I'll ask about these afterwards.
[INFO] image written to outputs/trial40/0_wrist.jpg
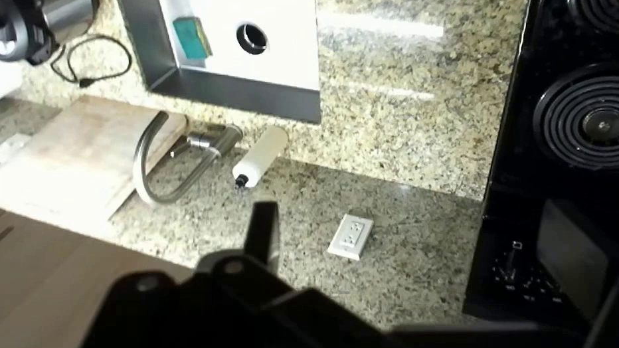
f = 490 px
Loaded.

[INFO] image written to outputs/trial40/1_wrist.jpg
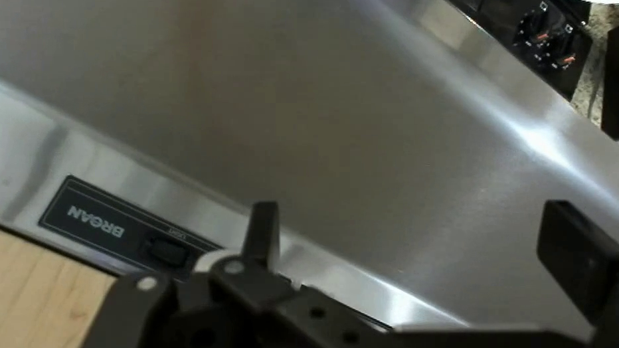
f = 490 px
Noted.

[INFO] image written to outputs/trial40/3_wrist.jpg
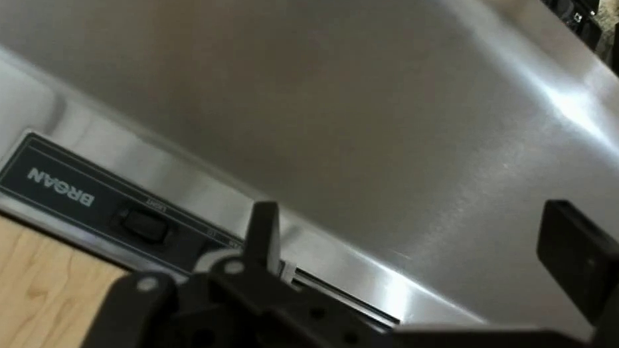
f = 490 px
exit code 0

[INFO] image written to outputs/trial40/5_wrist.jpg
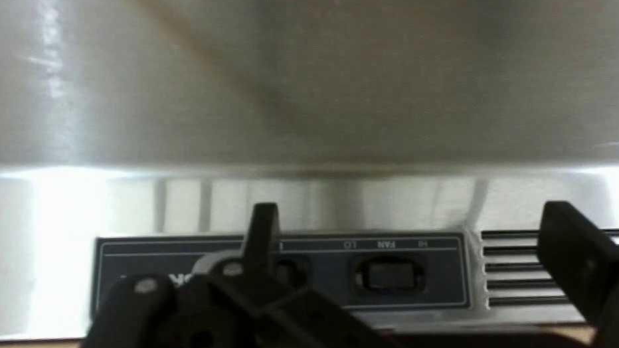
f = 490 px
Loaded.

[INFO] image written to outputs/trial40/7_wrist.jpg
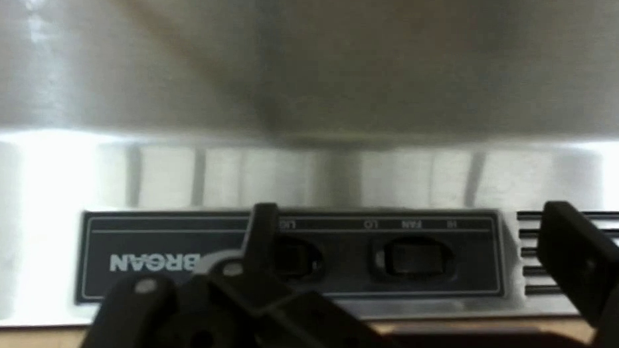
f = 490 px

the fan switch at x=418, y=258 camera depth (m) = 0.166
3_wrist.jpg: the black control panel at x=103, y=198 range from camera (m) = 0.239
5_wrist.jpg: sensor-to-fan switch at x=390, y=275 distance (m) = 0.187
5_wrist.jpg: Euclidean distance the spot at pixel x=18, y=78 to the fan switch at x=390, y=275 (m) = 0.143
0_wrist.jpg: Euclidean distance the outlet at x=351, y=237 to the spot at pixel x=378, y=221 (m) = 0.082
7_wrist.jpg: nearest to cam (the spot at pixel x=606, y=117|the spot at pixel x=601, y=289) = spot at pixel x=601, y=289
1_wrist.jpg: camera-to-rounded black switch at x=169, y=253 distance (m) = 0.278
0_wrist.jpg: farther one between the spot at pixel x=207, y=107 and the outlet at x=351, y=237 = spot at pixel x=207, y=107
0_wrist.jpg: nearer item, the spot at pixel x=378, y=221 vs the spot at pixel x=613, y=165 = spot at pixel x=613, y=165
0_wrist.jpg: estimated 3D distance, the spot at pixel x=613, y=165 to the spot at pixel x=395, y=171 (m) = 0.453
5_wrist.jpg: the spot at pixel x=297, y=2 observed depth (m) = 0.129
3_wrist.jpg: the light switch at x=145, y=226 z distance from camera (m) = 0.243
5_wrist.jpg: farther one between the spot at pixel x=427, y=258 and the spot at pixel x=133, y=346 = spot at pixel x=427, y=258
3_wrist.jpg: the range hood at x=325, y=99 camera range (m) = 0.221
